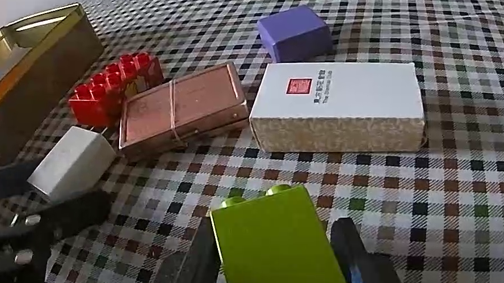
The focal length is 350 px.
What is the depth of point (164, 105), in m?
0.184
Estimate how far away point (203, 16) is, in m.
0.291
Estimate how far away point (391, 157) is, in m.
0.151
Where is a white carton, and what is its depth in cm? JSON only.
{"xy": [341, 106], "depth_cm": 14.5}
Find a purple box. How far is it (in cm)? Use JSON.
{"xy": [293, 34], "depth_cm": 20.3}
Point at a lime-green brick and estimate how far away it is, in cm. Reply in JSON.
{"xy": [284, 277], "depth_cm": 8.7}
